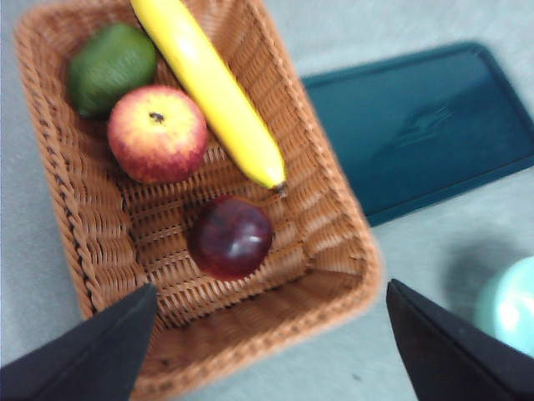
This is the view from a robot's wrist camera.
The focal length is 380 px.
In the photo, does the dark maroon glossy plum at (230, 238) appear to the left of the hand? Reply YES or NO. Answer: YES
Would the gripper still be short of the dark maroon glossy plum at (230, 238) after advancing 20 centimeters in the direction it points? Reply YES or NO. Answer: NO
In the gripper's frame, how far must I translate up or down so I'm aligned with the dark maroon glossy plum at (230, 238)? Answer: 3.9 centimeters down
